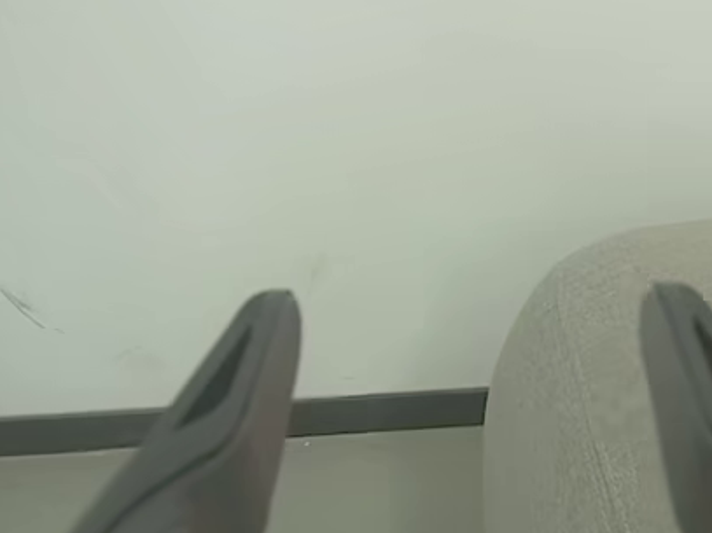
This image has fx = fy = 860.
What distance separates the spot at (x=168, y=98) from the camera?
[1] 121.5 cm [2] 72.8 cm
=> [2]
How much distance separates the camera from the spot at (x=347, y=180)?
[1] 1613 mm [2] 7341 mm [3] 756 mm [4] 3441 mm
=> [3]
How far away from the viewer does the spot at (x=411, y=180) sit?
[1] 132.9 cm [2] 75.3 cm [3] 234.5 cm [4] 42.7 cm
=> [2]
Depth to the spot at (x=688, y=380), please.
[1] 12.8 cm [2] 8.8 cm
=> [2]
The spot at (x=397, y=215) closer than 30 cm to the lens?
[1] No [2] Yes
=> [1]
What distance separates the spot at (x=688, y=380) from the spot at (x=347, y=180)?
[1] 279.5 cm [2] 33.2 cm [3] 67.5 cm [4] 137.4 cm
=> [3]
